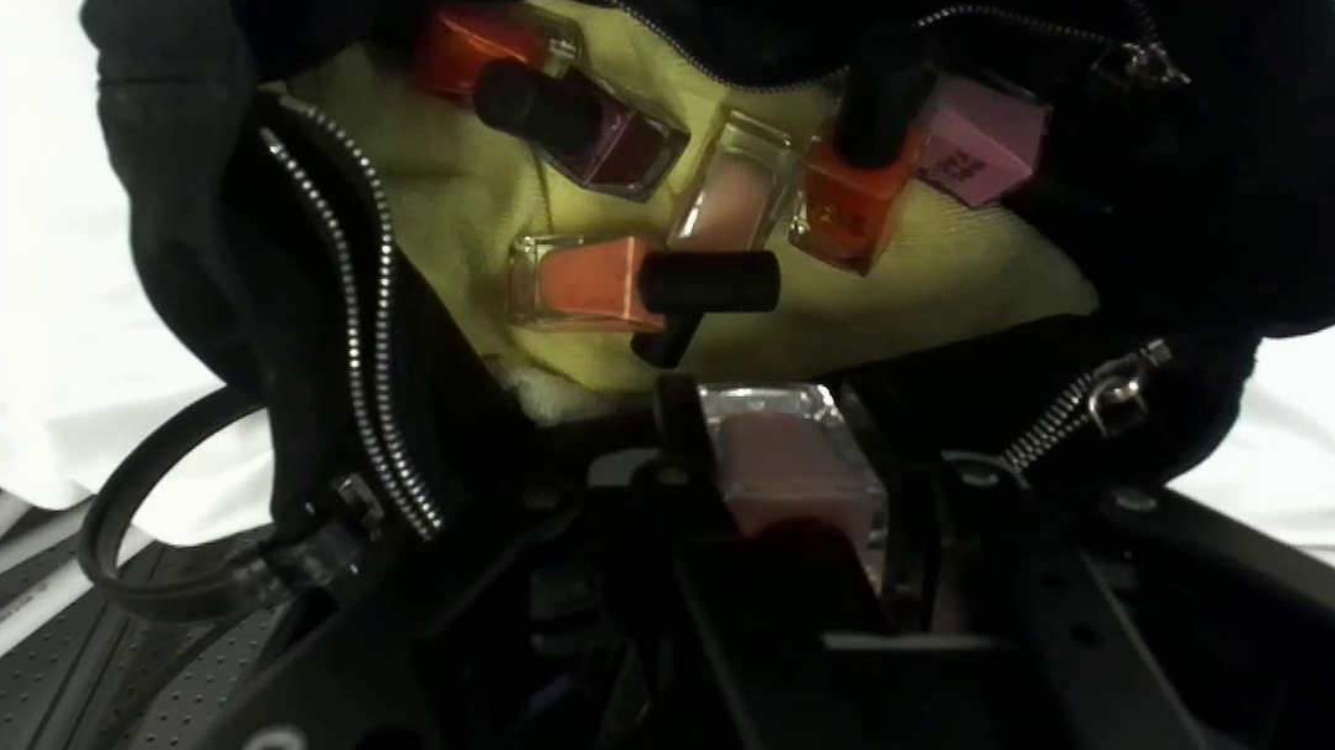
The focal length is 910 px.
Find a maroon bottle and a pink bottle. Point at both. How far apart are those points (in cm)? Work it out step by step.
Maroon bottle: pixel (606, 138), depth ≈ 24.3 cm
Pink bottle: pixel (981, 122), depth ≈ 24.9 cm
Difference across the image ≈ 10.2 cm
Depth difference = 24.9 - 24.3 = 0.6 cm
Straight-line distance = √(difference across the image² + depth difference²) = √(10.2² + 0.6²) = 10.2 cm
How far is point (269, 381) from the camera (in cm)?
17.4
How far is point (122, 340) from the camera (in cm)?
36.9
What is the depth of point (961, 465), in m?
0.13
